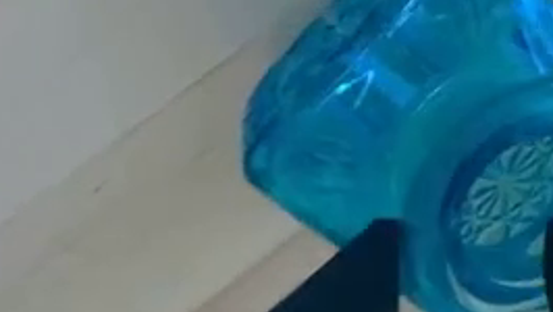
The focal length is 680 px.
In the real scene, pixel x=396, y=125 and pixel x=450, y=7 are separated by 2.3 cm, point to point.
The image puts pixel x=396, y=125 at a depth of 10.9 cm.
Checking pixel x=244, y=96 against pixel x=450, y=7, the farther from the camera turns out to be pixel x=244, y=96.
